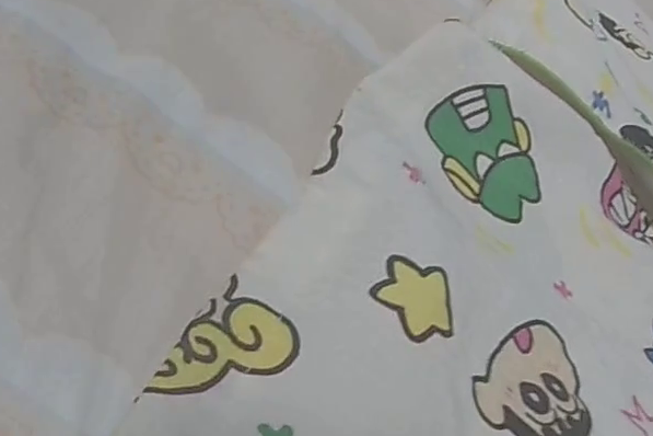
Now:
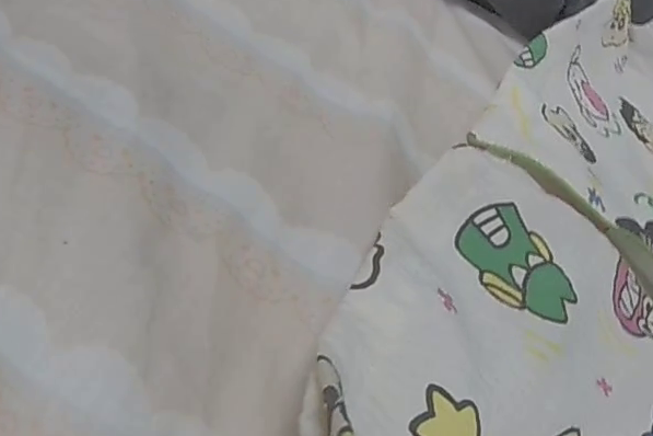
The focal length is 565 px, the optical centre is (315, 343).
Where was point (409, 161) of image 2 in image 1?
[362, 54]
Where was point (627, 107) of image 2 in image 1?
[605, 20]
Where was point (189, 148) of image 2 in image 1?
[94, 30]
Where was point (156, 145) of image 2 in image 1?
[54, 26]
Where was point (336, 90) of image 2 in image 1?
out of view
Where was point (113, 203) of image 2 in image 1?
out of view
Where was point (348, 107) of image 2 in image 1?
out of view
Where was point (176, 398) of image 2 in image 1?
[57, 313]
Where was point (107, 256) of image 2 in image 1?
out of view
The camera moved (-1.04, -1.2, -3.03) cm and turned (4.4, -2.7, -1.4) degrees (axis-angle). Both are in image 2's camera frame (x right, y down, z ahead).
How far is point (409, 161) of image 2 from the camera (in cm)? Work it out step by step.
In image 1: (362, 54)
Lens distortion: too large to triangulate
Depth by eye ≈ 21.1 cm
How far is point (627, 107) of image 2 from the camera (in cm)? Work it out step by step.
In image 1: (605, 20)
Lens distortion: too large to triangulate
Depth by eye ≈ 33.6 cm
